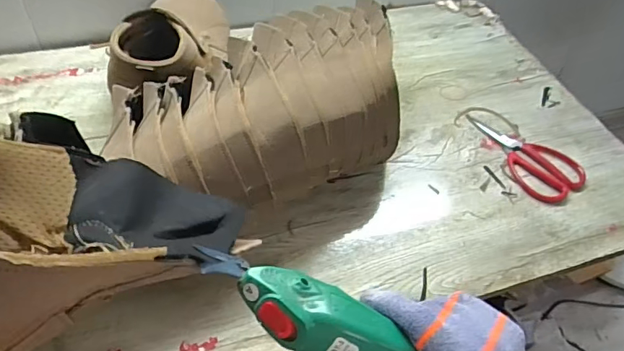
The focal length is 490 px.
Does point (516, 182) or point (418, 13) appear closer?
point (516, 182)

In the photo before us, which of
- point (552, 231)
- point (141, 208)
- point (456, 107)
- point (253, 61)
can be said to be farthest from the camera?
point (456, 107)

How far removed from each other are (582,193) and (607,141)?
0.15 metres

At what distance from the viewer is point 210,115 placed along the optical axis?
52.1 centimetres

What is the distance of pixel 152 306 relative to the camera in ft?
1.72

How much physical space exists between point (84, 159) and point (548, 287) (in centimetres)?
116.5

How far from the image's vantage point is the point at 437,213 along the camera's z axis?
2.156ft

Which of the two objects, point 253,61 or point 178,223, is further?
point 253,61

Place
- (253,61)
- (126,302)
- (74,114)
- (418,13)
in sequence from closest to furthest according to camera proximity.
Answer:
(126,302), (253,61), (74,114), (418,13)

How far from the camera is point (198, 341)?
51.1 centimetres

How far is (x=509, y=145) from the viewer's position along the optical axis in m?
0.76

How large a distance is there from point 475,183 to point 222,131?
386 mm

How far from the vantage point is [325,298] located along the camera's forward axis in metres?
0.29

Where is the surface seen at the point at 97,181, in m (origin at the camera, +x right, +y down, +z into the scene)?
(-0.159, 0.005, 0.362)

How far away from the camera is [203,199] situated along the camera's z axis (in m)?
0.40

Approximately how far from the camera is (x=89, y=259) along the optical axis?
0.735ft

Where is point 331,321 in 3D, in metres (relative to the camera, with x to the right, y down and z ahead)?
(0.011, 0.083, 0.279)

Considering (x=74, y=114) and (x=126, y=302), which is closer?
(x=126, y=302)

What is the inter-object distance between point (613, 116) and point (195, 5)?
5.459 feet

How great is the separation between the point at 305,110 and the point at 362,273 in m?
0.20

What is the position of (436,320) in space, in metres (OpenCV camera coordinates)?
(0.075, 0.088, 0.298)

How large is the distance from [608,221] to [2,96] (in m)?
0.89

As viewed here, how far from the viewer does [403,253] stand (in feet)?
2.01
